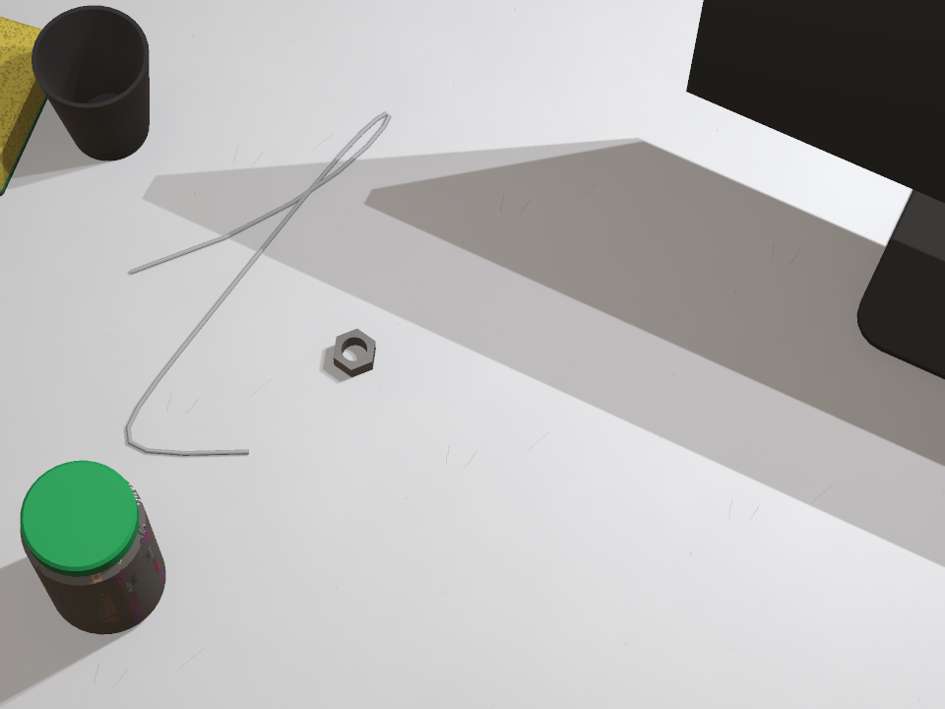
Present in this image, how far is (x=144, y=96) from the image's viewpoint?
152.6cm

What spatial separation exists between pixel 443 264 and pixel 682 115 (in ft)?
0.654

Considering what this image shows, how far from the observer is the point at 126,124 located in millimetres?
1534

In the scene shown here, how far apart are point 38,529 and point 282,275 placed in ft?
0.937

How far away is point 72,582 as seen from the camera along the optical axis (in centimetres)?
135.1

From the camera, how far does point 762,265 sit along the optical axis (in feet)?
5.104

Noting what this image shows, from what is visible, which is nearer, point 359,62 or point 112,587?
point 112,587

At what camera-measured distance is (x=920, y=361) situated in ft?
4.986

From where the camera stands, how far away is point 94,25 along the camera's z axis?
1532 mm

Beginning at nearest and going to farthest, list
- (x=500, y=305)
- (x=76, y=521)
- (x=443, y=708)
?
1. (x=76, y=521)
2. (x=443, y=708)
3. (x=500, y=305)

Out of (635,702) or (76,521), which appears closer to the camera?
(76,521)

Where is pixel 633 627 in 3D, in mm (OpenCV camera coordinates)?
(101, 171, 1458)

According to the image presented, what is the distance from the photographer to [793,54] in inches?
56.08

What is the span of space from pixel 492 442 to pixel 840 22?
1.153 ft

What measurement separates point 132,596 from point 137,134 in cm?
33.5

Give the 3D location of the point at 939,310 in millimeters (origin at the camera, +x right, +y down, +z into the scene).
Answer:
(308, -29, 1533)

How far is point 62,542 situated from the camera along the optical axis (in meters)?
1.341
